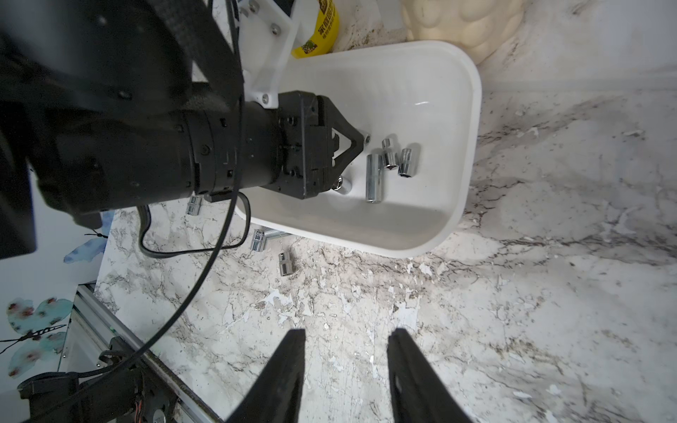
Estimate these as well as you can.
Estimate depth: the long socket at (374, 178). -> 9.8 inches
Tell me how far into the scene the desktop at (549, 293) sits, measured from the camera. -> 7.4 inches
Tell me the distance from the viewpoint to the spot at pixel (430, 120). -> 9.4 inches
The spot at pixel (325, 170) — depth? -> 7.0 inches
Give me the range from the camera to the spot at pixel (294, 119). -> 6.2 inches
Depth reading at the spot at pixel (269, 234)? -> 12.0 inches
